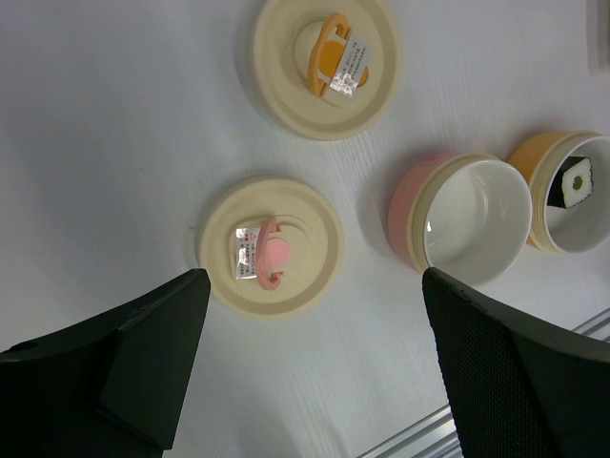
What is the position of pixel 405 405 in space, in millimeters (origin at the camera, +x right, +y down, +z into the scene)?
(103, 188, 398)

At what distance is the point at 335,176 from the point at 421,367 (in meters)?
0.230

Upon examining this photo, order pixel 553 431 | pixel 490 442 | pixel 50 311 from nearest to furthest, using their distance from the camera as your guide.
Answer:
1. pixel 553 431
2. pixel 490 442
3. pixel 50 311

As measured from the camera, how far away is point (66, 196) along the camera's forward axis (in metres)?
0.249

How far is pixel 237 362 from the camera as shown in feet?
1.051

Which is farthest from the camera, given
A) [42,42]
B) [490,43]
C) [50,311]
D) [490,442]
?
[490,43]

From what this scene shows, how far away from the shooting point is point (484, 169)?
0.309 m

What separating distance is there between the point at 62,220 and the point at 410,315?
1.007 ft

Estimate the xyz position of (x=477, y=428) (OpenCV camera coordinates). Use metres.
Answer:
(0.045, 0.053, 0.099)

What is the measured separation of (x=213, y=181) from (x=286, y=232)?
67 millimetres

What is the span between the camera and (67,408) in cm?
6.7

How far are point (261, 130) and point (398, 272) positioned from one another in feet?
0.595

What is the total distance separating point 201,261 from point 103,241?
2.74 inches

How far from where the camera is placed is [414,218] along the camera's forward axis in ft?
0.956

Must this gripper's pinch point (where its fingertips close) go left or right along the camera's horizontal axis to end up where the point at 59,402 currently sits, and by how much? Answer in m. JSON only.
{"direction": "left", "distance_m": 0.045}

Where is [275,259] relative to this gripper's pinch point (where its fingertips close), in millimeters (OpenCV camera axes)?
(-27, 4, 141)

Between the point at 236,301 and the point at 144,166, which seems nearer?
the point at 144,166

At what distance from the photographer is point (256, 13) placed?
0.850 ft

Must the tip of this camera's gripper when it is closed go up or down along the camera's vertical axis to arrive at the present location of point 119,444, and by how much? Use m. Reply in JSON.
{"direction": "down", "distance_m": 0.030}

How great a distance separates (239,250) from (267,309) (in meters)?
0.058

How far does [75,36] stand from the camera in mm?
230

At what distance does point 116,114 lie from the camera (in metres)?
0.247

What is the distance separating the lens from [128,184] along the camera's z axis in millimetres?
260

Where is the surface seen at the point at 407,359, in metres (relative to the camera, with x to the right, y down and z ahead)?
(0.100, 0.133, 0.382)

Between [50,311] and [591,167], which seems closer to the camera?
[50,311]

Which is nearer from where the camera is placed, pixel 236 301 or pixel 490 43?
pixel 236 301

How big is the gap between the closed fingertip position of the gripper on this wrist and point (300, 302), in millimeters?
168
